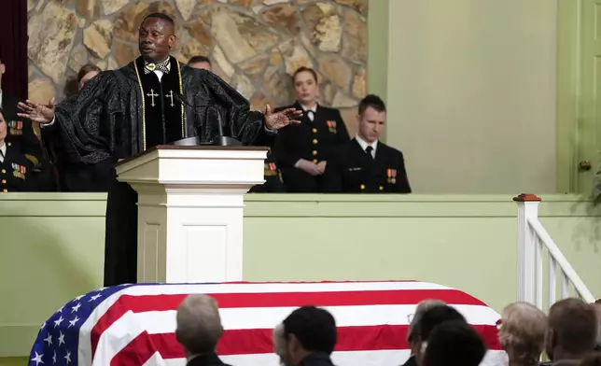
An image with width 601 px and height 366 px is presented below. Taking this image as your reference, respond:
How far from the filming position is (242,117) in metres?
13.1

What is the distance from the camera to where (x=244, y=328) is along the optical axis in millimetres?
10055

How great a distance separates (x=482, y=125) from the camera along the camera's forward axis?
20578 millimetres

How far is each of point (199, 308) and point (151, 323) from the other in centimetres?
173

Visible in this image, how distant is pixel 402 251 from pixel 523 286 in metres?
2.04

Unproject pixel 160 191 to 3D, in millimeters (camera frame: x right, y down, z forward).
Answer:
(-632, 40, 11406)

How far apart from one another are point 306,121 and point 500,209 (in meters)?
3.21

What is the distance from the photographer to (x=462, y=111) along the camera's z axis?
2061cm

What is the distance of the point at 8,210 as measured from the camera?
1469cm

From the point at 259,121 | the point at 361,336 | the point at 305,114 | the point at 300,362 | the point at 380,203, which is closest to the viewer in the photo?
the point at 300,362

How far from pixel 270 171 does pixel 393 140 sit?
317 cm

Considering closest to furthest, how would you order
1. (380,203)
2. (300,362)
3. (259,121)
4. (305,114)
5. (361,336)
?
(300,362)
(361,336)
(259,121)
(380,203)
(305,114)

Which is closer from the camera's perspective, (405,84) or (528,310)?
(528,310)

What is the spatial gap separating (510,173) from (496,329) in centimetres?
991

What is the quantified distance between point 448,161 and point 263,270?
557 centimetres

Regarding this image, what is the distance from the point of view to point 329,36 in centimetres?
2109

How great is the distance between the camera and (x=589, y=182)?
19.8m

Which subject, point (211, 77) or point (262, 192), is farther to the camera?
point (262, 192)

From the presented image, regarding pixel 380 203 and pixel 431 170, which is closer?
pixel 380 203

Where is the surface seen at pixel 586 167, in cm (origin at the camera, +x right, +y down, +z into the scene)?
(225, -12, 1977)

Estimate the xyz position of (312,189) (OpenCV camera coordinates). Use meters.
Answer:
(0.08, 0.04, 17.70)

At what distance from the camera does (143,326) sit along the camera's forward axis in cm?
980

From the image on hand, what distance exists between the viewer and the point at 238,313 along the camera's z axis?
33.3 ft
